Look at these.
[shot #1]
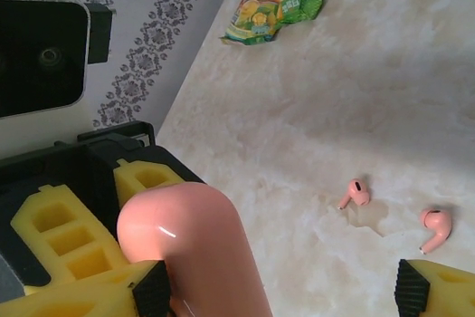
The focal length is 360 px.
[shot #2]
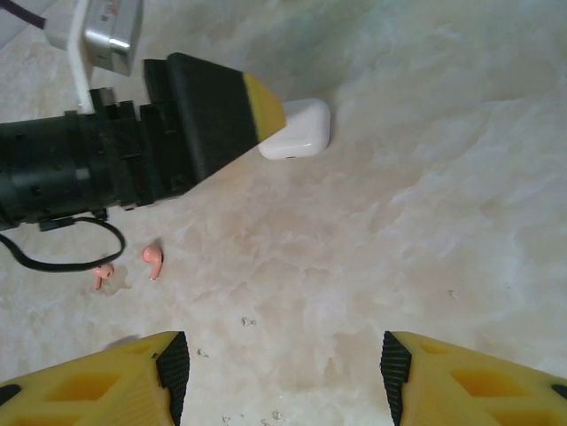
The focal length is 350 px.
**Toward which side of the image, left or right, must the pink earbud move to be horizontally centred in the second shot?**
right

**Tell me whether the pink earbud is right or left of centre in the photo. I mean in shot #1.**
right

